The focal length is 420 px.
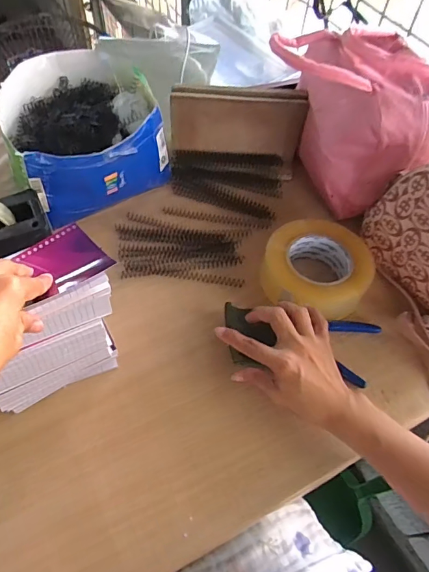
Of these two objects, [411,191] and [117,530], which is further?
[411,191]

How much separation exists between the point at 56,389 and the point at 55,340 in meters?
0.091

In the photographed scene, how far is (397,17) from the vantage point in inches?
26.20

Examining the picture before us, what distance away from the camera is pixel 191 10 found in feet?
2.850

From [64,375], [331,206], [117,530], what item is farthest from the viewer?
[331,206]

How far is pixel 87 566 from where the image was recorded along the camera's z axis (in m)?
0.388

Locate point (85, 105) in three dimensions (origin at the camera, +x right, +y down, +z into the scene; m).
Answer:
(-0.192, -0.264, 0.619)

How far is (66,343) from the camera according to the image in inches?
16.23

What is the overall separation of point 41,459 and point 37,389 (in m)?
0.075

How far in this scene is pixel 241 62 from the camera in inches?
31.65

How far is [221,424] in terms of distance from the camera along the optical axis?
0.462 metres

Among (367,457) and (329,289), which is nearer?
(367,457)

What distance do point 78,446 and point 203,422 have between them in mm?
141

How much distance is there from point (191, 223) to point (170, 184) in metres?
0.090

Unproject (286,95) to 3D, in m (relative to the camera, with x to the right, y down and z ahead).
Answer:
(0.099, -0.270, 0.627)

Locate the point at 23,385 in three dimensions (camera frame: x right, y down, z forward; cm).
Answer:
(-20.6, 10.8, 42.9)

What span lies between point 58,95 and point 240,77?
32.5cm

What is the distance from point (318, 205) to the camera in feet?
2.170

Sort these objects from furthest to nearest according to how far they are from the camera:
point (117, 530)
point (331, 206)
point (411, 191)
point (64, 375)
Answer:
point (331, 206) → point (411, 191) → point (64, 375) → point (117, 530)

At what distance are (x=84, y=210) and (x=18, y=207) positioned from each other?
10.3cm

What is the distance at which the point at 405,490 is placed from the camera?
406 mm

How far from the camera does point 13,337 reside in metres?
0.289

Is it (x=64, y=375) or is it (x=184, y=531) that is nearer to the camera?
(x=184, y=531)
